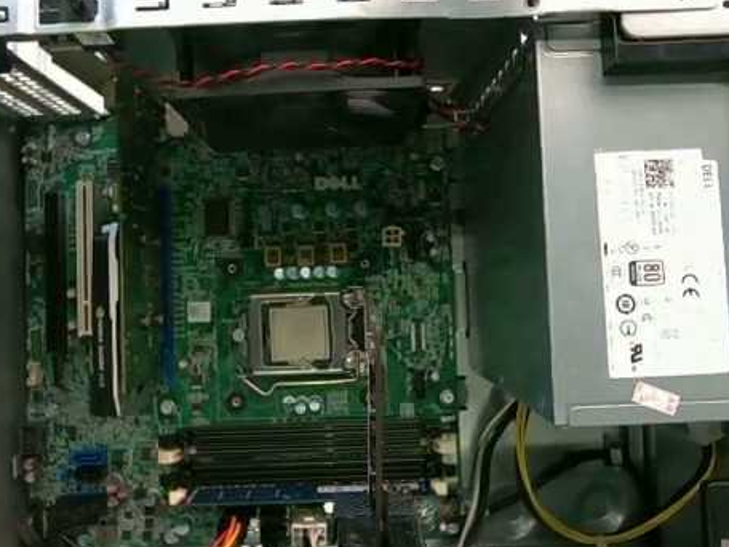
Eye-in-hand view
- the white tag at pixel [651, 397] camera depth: 8.4 inches
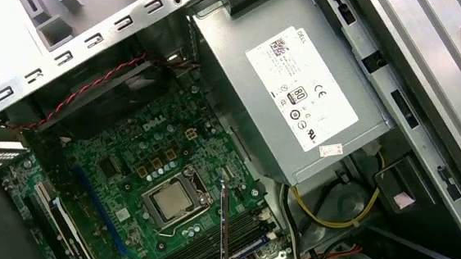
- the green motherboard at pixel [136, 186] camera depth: 14.1 inches
